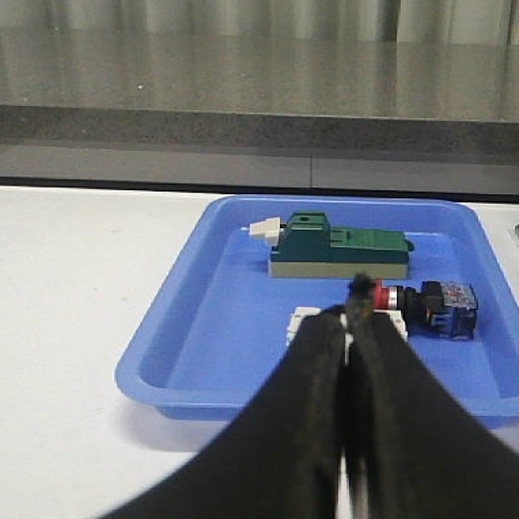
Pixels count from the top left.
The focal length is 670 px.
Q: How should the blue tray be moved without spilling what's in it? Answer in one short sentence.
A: Hold it firmly by its raised rim and keep it level so the parts inside don't slide out.
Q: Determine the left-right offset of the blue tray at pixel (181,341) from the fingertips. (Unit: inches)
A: 4.1 left
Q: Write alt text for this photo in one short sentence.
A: A dark gripper reaches toward a blue tray holding a few small mechanical-looking parts on a white surface.
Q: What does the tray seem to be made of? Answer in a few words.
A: Smooth molded plastic
